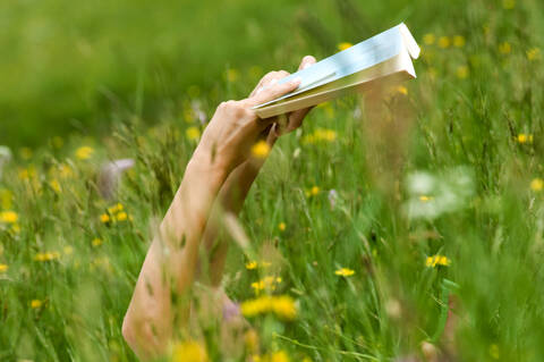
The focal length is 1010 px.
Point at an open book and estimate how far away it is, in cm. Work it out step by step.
Position in the image: (350, 72)
Endpoints: (255, 111), (416, 43)
Apparent size = sqrt((416 - 255)^2 + (111 - 43)^2) = 175 px
Physical size: about 20.0 cm
Depth = focal length * physical size / apparent size = 1010 * 20.0 / 175 = 115.4 cm
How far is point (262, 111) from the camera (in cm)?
123.4
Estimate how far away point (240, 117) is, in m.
1.248
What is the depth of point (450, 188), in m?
1.379
